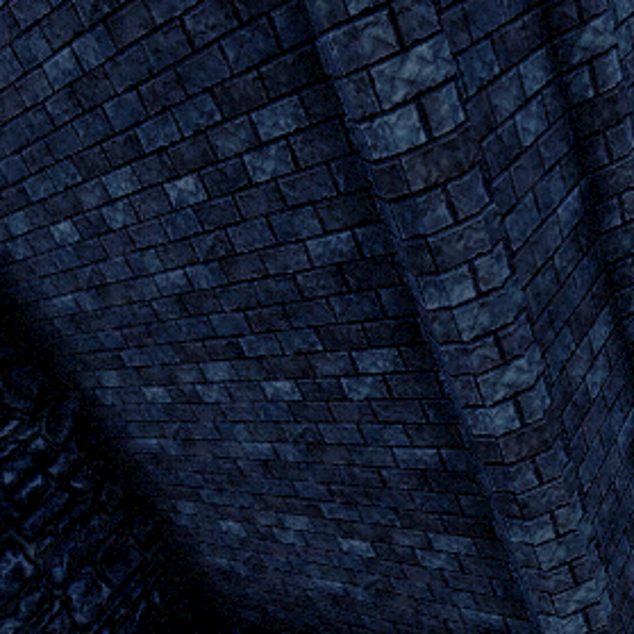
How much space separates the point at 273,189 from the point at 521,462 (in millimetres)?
2046

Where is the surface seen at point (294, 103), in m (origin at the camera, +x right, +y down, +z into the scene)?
(-0.13, -1.06, 3.93)

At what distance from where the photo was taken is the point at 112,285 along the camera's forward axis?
18.7ft

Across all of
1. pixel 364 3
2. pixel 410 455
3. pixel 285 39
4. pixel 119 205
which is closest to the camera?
pixel 364 3

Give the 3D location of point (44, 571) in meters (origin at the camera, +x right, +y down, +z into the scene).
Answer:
(-2.54, 2.38, 6.38)

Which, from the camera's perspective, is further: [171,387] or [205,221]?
[171,387]

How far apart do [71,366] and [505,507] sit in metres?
4.41

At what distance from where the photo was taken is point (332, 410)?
16.2 ft

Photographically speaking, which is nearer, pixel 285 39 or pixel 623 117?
pixel 285 39

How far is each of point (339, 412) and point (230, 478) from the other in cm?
171

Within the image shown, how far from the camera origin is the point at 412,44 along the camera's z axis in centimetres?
316

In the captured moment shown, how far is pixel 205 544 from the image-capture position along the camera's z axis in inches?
279

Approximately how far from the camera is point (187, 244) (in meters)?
4.95

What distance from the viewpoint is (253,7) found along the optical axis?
12.5 feet

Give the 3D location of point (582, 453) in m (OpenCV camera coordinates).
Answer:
(1.49, 0.80, 4.09)

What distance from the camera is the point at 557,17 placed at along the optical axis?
4101 mm

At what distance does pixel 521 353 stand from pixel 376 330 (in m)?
1.01

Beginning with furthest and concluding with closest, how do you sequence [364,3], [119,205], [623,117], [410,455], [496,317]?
[119,205] → [410,455] → [623,117] → [496,317] → [364,3]

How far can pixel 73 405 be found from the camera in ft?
23.2

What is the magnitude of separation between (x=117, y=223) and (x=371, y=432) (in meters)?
2.33

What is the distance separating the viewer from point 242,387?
5.41 metres

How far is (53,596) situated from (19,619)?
374 mm

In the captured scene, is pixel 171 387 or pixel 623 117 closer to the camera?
pixel 623 117
